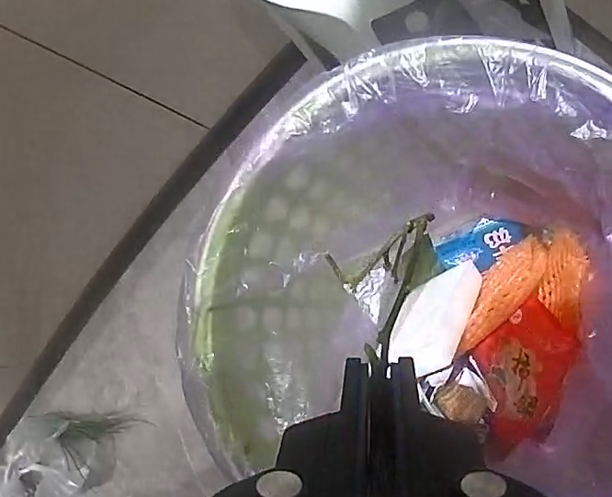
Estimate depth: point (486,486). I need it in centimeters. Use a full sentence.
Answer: Measured from the camera, point (486,486) is 7.2 cm away.
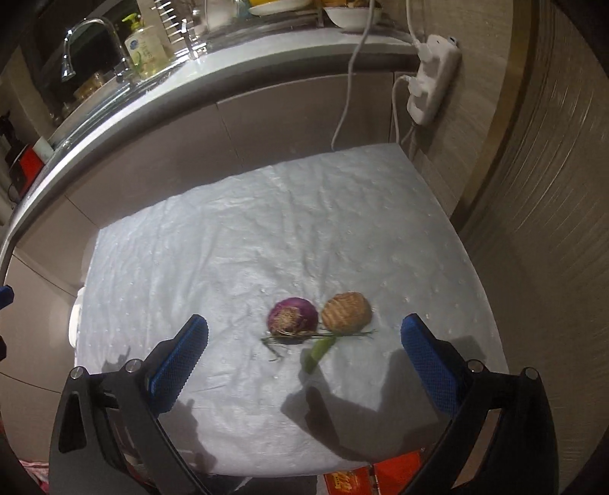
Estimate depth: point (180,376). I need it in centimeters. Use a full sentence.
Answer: Measured from the camera, point (180,376) is 7.5 cm away.
